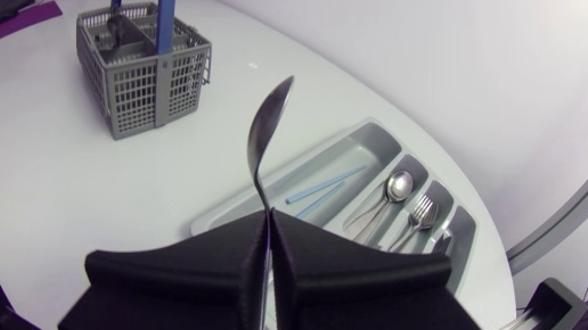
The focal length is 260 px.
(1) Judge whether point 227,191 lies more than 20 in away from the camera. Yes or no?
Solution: no
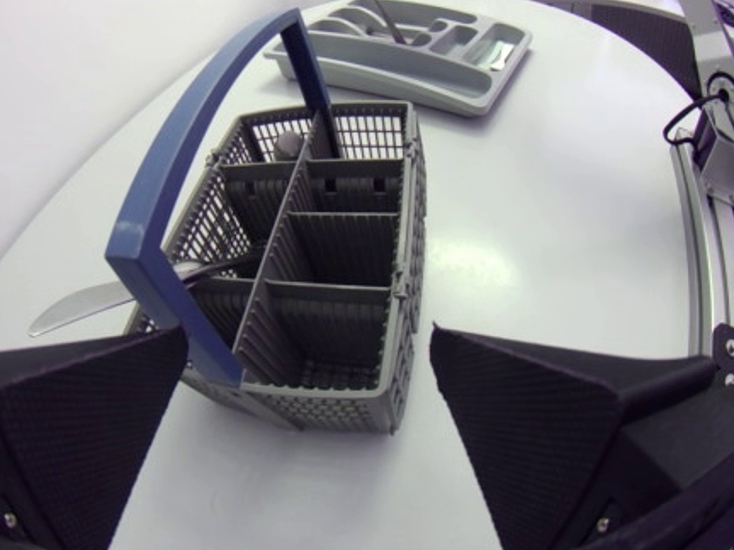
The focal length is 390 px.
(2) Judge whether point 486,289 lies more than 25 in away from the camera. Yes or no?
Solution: no
